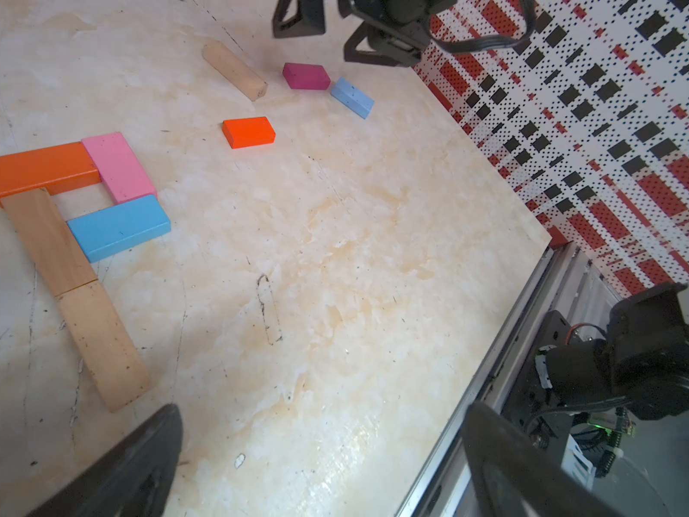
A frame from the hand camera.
The depth offset of the magenta block at 306,76 relative to the loose tan block at 234,69 is 59 mm.
The distance of the magenta block at 306,76 from the light blue block at 351,97 is about 68 mm.
distance from pixel 308,466 to the loose tan block at 234,69 is roughly 374 mm
